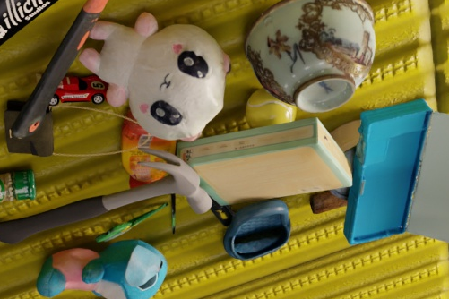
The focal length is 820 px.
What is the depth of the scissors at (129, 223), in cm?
117.9
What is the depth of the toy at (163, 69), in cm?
97.1
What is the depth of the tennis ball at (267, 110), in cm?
106.4
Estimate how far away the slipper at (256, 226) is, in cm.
120.8
